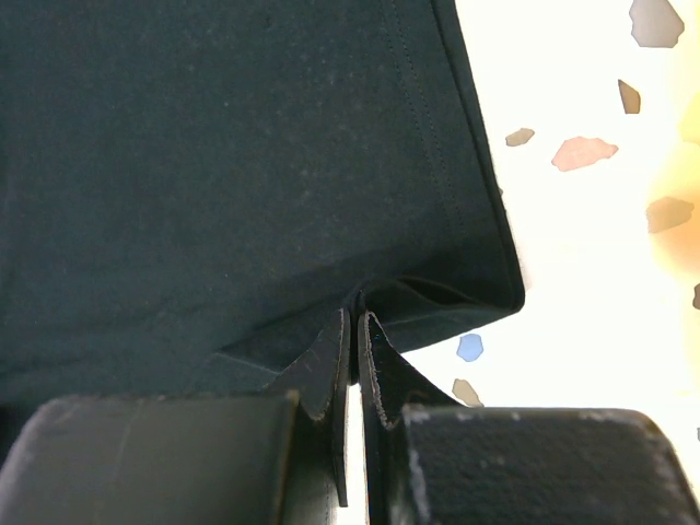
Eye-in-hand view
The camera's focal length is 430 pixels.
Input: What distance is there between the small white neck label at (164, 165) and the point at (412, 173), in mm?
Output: no small white neck label visible
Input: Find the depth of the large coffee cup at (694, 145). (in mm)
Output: not visible
Input: In this photo, does the hem at (438, 164) lie less than 400 mm from the point the shot was taken from?
Output: yes
